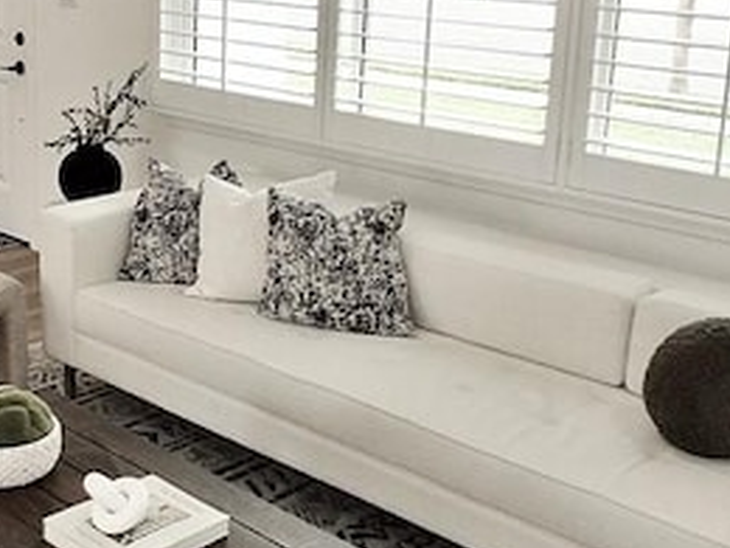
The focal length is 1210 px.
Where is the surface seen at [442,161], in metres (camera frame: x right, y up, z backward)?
(0.25, 0.37, -4.07)

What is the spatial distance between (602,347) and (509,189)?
762 millimetres

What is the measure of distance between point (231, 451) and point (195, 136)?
1541 millimetres

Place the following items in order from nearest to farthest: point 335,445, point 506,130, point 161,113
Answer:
point 335,445
point 506,130
point 161,113

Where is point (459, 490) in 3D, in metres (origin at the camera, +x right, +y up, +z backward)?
(0.22, -0.52, -3.02)

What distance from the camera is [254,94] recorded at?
4.55m

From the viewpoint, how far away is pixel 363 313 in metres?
3.60

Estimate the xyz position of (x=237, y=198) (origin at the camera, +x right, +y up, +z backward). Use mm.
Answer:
(-400, 238, -3780)

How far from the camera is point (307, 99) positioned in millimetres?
4378

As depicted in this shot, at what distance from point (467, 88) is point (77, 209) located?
4.34 feet

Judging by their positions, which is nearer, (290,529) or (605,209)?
(290,529)

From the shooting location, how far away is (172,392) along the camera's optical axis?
11.9 ft

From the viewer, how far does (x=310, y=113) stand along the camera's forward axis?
4.38 meters

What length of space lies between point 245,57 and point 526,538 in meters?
2.28

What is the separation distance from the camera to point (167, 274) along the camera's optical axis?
3890 mm

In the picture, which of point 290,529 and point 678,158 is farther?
point 678,158

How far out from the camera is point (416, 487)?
3.10 m

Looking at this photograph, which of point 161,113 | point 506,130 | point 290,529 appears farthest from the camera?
point 161,113

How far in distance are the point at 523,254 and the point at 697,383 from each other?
786 millimetres

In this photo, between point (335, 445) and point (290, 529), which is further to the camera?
point (335, 445)

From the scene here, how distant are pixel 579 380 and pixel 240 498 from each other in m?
1.13

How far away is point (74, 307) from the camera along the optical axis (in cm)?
387

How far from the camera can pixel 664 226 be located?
364cm
